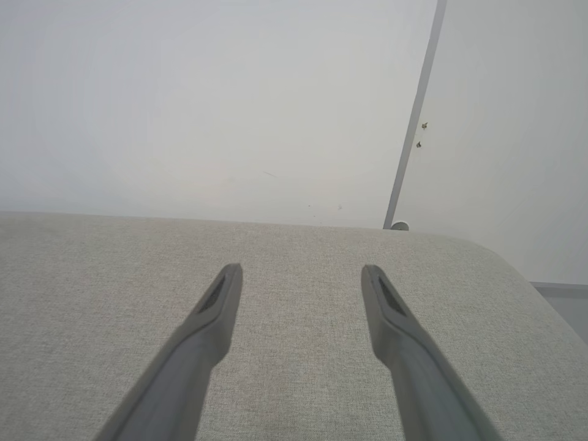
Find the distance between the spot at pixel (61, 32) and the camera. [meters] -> About 0.464 m.
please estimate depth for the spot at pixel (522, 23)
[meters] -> About 0.503 m.
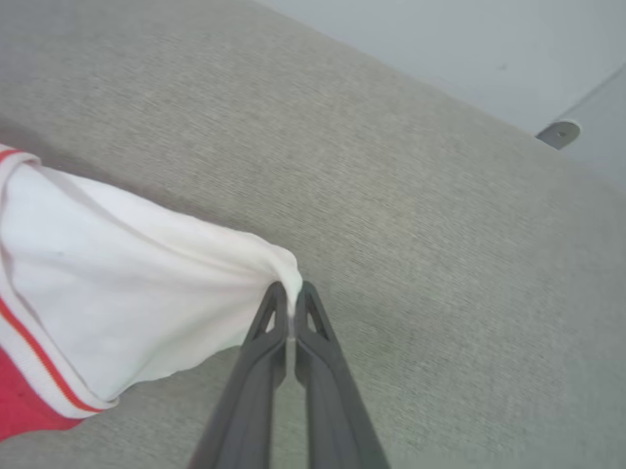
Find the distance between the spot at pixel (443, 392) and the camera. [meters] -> About 0.189 m.
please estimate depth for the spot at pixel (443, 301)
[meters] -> About 0.207 m.
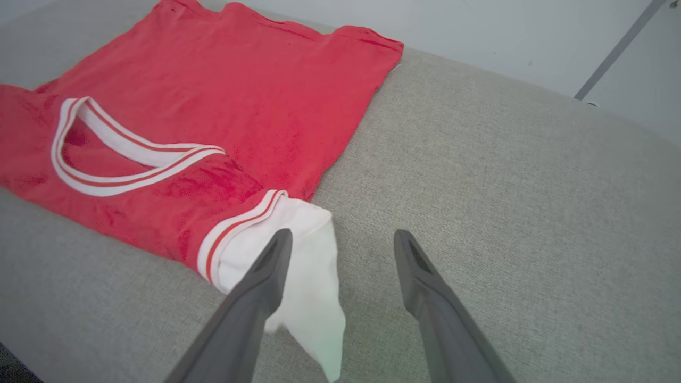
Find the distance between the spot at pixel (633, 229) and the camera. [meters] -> About 0.218 m.
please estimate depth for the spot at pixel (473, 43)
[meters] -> About 0.471 m.
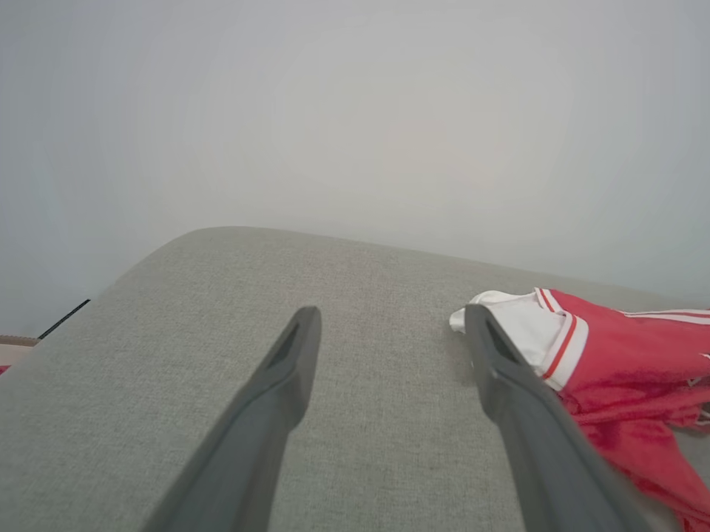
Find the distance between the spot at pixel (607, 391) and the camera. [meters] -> About 0.231 m.
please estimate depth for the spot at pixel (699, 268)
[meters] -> About 0.607 m.
